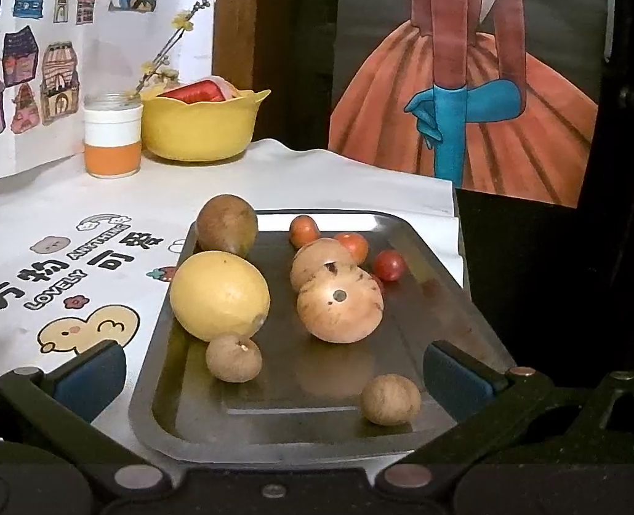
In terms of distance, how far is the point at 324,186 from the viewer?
1.970 ft

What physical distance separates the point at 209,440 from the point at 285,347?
0.288 feet

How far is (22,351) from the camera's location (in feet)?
0.769

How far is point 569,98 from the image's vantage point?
2.794ft

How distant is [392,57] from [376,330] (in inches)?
30.05

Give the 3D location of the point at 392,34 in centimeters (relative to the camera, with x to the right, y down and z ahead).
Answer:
(16.5, -46.1, 87.1)

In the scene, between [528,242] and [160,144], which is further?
[528,242]

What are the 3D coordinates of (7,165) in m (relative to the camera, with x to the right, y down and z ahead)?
(-0.342, -0.099, 0.420)

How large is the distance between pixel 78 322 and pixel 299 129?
80.2 centimetres

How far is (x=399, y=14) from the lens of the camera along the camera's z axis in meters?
0.850

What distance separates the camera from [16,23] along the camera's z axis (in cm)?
37.3

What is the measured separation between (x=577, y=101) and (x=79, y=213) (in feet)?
3.170

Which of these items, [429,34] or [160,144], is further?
[429,34]

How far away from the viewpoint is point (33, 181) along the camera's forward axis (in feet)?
1.580

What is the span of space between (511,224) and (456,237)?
2.008 ft

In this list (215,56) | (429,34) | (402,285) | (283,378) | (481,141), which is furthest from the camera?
(481,141)

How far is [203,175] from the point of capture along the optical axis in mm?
606

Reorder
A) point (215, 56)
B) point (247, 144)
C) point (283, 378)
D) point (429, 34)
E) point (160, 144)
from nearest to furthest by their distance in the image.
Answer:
1. point (283, 378)
2. point (160, 144)
3. point (247, 144)
4. point (215, 56)
5. point (429, 34)

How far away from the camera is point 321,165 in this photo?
693mm

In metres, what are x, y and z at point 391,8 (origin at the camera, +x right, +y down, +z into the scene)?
(0.165, -0.512, 0.848)

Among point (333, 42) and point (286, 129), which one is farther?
point (286, 129)

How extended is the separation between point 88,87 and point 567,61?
0.921 meters

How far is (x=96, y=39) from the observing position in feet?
1.752
